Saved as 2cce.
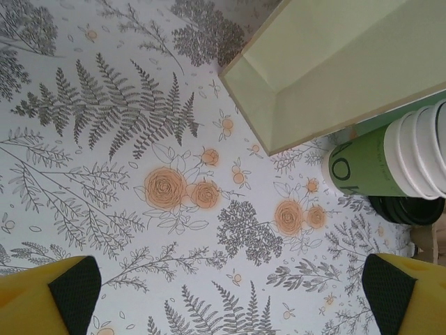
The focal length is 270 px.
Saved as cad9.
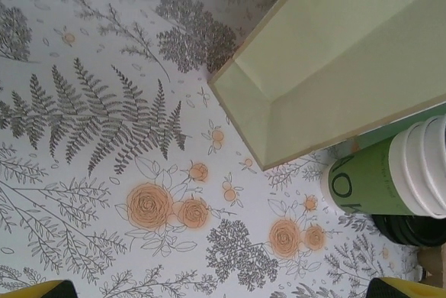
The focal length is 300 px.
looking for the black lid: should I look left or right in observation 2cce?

right

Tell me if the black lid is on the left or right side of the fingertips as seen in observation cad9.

right

